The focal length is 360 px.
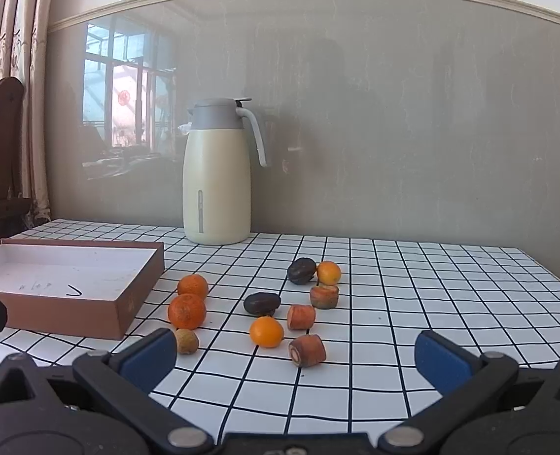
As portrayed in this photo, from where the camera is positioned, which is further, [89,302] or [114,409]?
[89,302]

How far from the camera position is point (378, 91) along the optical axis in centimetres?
70.4

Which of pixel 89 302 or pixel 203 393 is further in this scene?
pixel 89 302

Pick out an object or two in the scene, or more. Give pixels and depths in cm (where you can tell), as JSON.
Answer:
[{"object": "curtains", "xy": [6, 15]}, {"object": "box", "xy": [60, 313], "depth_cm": 34.5}]

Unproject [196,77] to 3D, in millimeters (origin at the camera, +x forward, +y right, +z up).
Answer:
(767, -189, 340)

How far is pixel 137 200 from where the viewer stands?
858 mm

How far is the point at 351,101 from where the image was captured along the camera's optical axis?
2.361ft

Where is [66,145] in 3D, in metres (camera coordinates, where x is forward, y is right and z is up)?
(0.867, -0.586, 0.229)

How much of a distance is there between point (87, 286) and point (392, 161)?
24.20 inches

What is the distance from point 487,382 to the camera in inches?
2.69

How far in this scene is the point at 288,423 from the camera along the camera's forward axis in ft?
0.82

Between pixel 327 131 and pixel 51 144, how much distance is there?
760 mm

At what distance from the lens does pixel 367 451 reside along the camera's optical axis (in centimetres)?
5.1

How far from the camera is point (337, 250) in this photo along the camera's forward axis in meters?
0.68

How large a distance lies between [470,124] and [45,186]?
1.09 m

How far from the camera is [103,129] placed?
0.84 meters

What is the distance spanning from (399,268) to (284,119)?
38.9cm

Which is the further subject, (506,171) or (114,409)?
(506,171)
